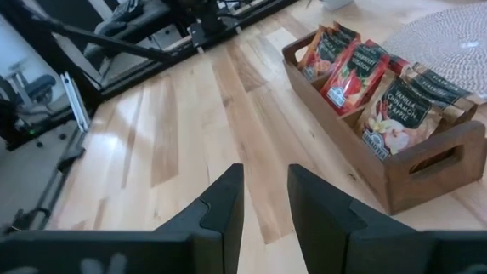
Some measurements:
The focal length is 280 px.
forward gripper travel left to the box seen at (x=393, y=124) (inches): 4.5
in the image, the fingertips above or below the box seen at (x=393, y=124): below
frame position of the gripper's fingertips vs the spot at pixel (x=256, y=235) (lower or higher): higher
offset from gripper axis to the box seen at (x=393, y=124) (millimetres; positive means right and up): (113, -21)
